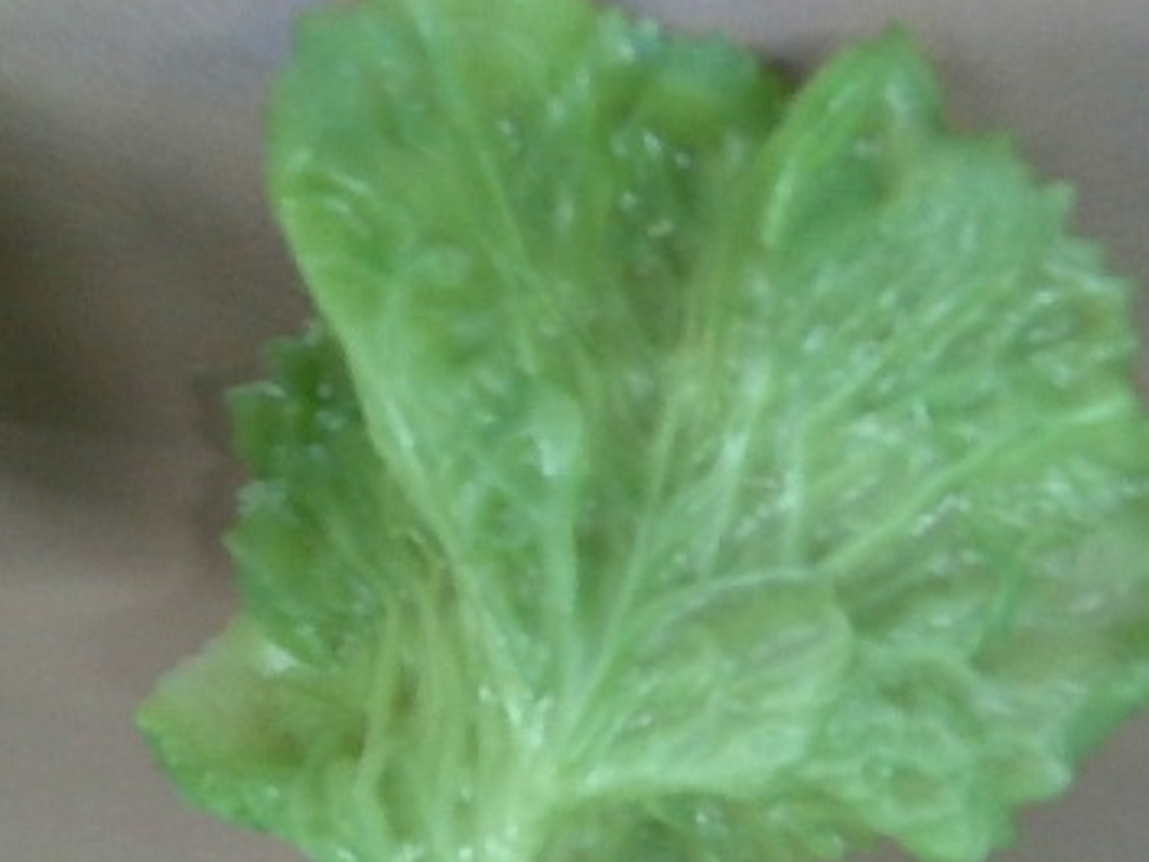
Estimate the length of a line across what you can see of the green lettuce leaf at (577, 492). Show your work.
Real span ~ 12.5 cm
Edges: (202, 809), (996, 141)
Span in pixels = sqrt((996 - 202)**2 + (809 - 141)**2) = 1038 px
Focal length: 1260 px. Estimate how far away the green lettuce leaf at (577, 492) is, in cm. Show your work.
Depth = focal length * real span / span in pixels = 1260 * 12.5 / 1038 = 15.2 cm
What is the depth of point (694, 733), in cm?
14.3
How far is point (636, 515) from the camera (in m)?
0.140
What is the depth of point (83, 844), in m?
0.205
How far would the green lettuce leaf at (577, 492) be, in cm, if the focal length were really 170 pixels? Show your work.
Depth = focal length * real span / span in pixels = 170 * 12.5 / 1038 = 2.0 cm
